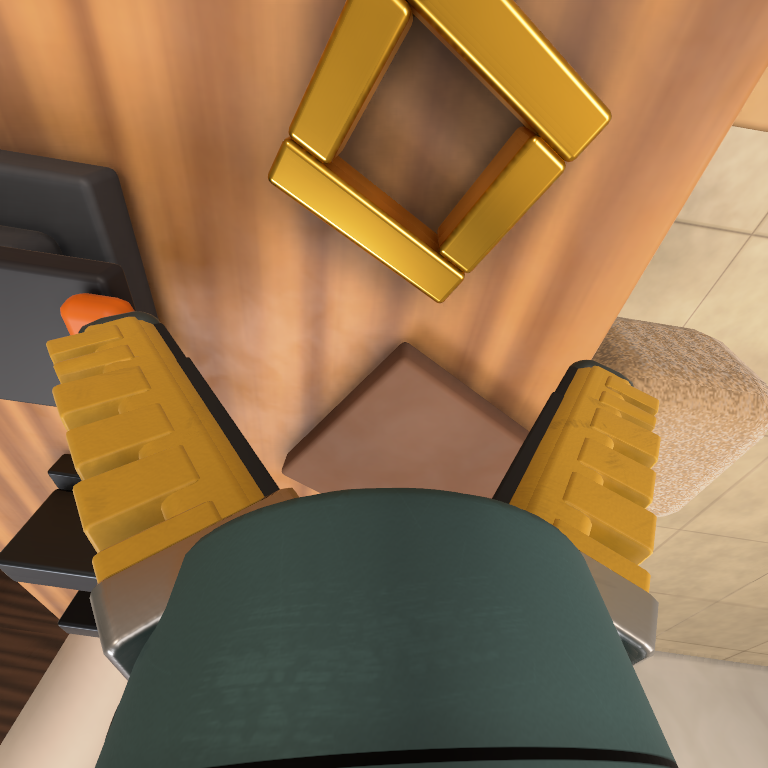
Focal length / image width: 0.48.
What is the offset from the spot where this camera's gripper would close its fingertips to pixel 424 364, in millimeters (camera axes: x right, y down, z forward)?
(28, -10, 114)

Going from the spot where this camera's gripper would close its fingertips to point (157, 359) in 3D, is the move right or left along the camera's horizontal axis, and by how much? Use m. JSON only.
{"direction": "left", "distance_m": 0.046}

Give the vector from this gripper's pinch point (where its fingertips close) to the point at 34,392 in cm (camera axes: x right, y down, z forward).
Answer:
(-16.8, 0.6, 7.1)

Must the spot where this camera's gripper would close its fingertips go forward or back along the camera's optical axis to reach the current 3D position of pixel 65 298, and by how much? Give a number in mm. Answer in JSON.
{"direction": "forward", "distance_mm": 35}

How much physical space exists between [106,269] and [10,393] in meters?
0.099

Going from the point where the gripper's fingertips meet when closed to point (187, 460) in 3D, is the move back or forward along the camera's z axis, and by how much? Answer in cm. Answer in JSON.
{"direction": "back", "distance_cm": 5.3}

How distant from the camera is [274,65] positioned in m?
0.158

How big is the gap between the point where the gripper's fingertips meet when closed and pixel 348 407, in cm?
13.6

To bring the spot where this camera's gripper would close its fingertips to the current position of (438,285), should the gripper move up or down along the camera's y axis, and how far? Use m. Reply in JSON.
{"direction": "up", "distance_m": 0.045}

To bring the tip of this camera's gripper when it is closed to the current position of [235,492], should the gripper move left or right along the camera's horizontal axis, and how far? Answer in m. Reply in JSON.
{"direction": "left", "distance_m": 0.021}

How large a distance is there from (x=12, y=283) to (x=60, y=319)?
0.019 meters

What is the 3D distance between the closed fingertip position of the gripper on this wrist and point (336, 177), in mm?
92

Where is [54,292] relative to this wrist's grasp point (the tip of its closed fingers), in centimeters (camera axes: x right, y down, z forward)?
(-12.6, -3.4, 3.4)

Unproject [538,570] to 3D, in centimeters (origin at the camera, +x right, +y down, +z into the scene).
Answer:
(1.7, 2.1, 4.3)

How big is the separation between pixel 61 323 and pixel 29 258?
2.6 centimetres

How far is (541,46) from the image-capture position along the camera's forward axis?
126mm

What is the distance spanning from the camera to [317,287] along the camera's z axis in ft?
0.722

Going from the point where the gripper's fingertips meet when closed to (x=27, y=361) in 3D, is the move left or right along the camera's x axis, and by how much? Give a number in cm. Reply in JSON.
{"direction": "left", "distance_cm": 16.0}

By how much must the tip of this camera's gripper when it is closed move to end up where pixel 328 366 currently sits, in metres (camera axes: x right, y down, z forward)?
(-0.034, -0.010, 0.138)

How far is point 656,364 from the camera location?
50.8cm
